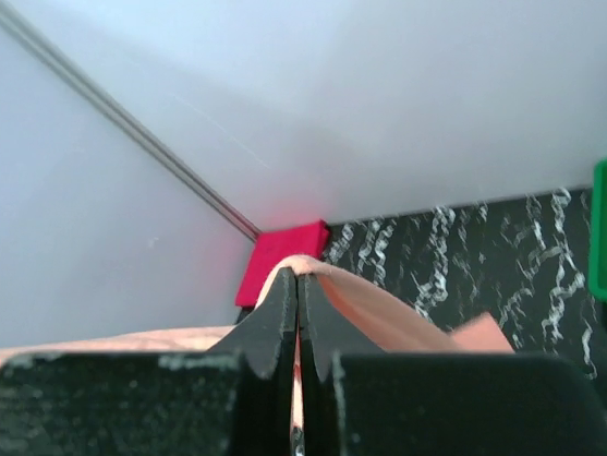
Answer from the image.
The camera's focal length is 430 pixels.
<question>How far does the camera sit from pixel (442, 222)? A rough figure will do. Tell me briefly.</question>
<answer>Close to 0.87 meters.</answer>
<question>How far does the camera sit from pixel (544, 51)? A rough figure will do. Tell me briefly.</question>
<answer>Close to 0.56 meters.</answer>
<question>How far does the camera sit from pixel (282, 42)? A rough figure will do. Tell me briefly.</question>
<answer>Close to 0.66 meters.</answer>
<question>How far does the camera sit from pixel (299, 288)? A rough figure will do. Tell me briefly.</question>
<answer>Close to 0.12 meters.</answer>
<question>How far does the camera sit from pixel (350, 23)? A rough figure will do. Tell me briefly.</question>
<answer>Close to 0.61 meters.</answer>
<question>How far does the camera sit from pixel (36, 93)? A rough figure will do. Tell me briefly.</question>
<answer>Close to 0.83 meters.</answer>
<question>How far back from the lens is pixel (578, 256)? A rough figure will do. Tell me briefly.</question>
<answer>Estimated at 0.67 meters.</answer>
